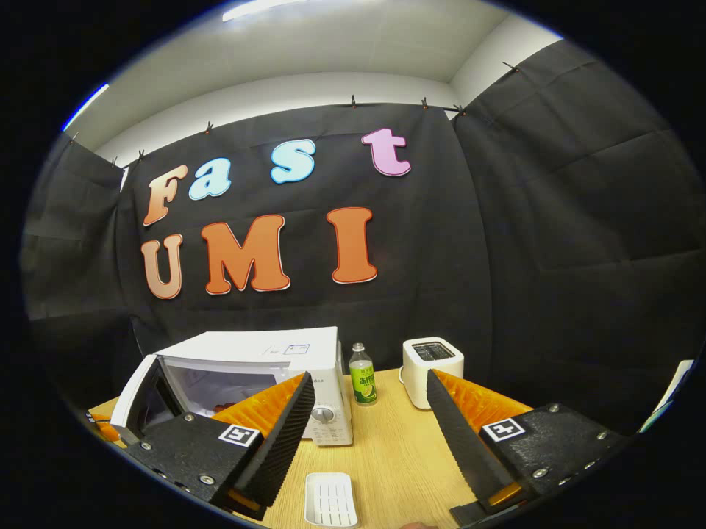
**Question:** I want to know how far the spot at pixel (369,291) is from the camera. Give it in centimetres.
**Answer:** 80.9 cm from the camera.

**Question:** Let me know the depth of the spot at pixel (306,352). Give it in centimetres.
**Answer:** It's roughly 40.0 cm from the lens.

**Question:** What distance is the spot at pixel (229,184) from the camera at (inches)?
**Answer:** I'd say 32.6 in.

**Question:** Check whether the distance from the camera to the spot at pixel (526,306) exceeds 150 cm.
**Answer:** No

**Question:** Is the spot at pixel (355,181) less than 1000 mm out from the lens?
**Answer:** Yes

